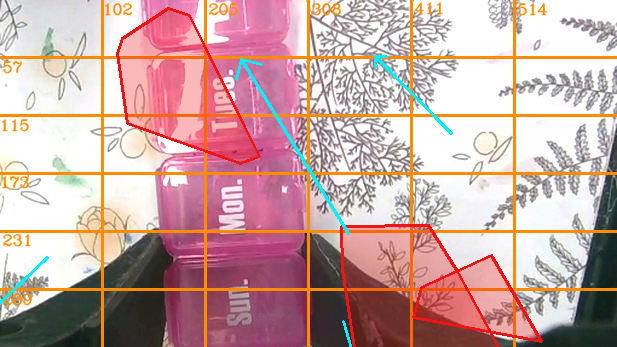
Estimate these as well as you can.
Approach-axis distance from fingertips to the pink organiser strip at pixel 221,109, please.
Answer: roughly 15 mm
